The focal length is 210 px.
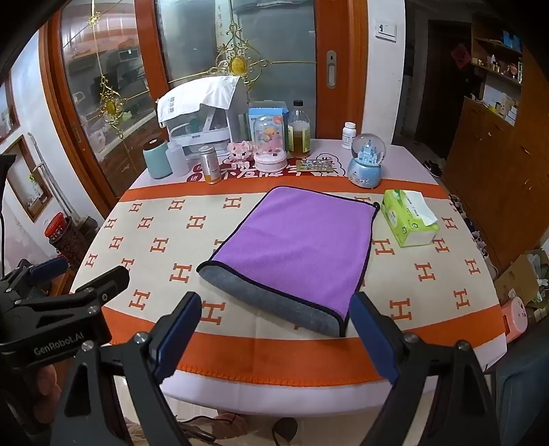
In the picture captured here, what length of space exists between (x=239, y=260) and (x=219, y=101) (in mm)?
506

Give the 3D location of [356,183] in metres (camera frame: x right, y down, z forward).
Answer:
(0.230, -0.150, 0.552)

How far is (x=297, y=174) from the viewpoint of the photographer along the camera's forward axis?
2.035 ft

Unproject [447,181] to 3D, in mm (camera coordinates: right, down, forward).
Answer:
(1908, -603, 1692)

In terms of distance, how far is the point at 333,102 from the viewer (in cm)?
69.4

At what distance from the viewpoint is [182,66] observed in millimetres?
580

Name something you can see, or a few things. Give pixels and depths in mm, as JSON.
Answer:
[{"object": "metal can", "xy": [210, 165], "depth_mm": 572}, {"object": "green tissue pack", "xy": [408, 220], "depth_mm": 387}, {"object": "white appliance", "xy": [199, 113], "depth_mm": 610}, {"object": "teal canister", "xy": [156, 160], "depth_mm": 622}, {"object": "snow globe", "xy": [365, 161], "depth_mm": 519}]

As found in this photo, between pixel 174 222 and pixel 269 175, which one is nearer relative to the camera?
pixel 174 222

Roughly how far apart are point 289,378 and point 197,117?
0.790 metres

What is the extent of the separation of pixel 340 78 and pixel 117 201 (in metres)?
1.511

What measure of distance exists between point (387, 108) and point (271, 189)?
2.060 feet

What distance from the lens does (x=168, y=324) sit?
0.089m

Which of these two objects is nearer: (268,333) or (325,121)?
(268,333)

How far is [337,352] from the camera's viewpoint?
292mm

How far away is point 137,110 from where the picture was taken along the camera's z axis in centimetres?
73.5

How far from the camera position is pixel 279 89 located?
2.249 feet

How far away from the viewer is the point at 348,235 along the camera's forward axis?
1.440ft

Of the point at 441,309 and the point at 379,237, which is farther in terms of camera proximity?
the point at 379,237
